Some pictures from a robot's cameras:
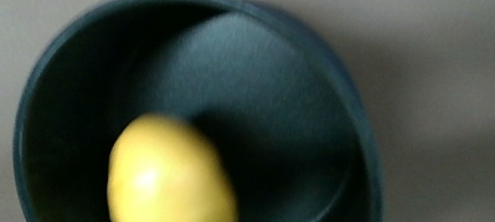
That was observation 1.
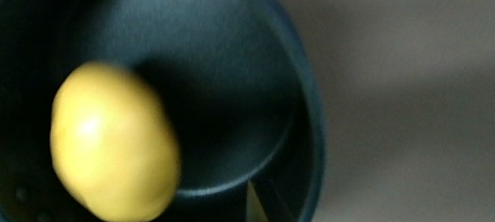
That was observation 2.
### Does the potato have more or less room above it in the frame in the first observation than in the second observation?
More.

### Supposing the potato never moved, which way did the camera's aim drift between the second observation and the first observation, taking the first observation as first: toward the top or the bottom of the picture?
The bottom.

